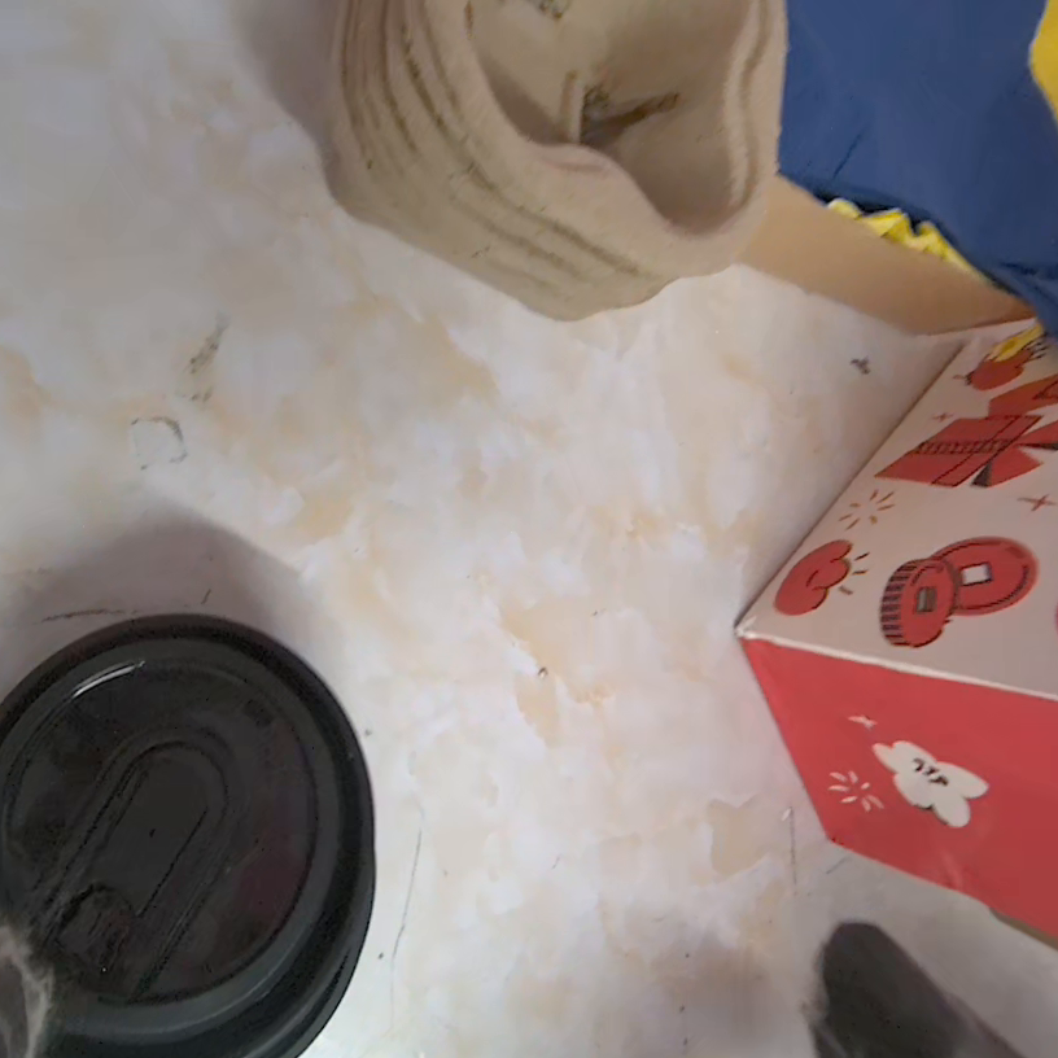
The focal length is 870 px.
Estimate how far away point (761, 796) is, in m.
0.345
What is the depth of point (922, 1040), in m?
0.077
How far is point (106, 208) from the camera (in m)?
0.215
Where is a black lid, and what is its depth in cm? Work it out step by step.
Location: (160, 804)
Edge pixels: (34, 672), (305, 1047)
Apparent size = sqrt((305 - 34)^2 + (1047 - 672)^2) = 463 px
True size: about 10.9 cm
Depth = focal length * true size / apparent size = 870 * 10.9 / 463 = 20.5 cm
